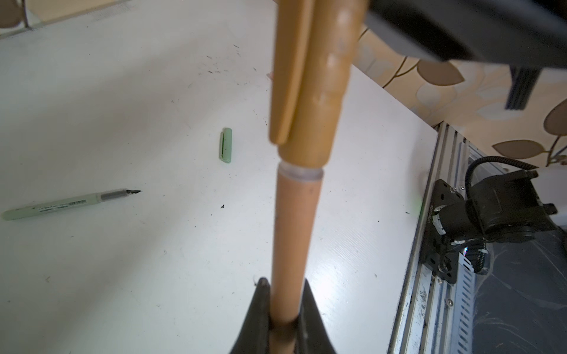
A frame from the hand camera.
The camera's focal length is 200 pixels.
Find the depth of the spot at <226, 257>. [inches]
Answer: 10.2 inches.
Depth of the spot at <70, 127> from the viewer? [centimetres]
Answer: 26.7 centimetres.
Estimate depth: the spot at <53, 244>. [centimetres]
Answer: 21.6 centimetres.
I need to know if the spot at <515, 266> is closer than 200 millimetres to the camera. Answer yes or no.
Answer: No.
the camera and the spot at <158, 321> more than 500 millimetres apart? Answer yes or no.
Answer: No.
